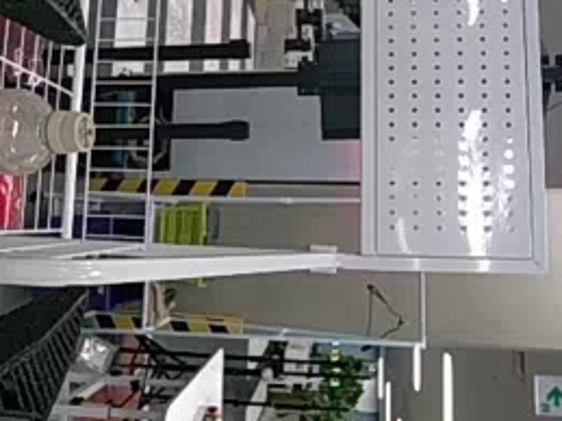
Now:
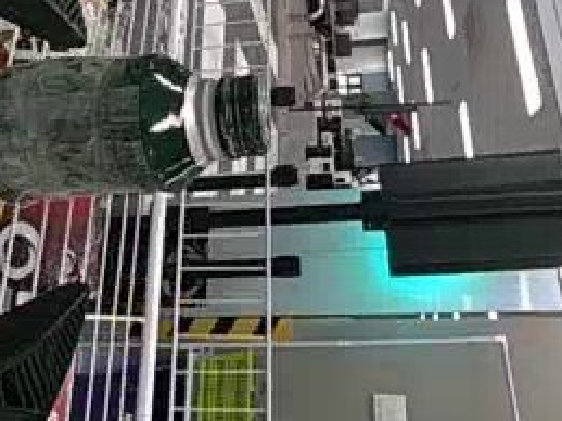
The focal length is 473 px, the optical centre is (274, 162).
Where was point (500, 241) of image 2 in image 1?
hidden
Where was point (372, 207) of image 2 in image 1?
[306, 75]
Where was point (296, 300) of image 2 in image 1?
[246, 163]
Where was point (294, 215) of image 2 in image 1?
[238, 81]
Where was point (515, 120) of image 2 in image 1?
hidden
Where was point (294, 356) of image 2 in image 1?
[243, 211]
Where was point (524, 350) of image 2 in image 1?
hidden
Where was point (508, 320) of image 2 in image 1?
hidden
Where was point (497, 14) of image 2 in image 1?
out of view
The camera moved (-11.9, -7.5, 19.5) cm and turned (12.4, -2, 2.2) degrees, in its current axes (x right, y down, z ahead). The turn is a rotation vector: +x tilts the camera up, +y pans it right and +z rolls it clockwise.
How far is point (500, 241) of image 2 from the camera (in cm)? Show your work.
In image 1: hidden, so can't triangulate
Depth by eye ≈ 128.7 cm
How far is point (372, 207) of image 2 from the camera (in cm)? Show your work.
In image 1: (306, 75)
Lens distortion: small
With the camera's turn undone = (306, 75) rotated by (-12.4, 2, -2.2) degrees = (321, 177)
Shift in x = 321 - 372 = -51 px
Pixels from centre = 321 - 274 = 47 px
Depth = (focal length × move right - pixels from centre × move ahead) / shift = (473 × (-11.9) - 47 × 19.5) / (-51) = (-5628.7 - 916.5) / (-51) = -6545.2 / (-51) = 128.3 cm
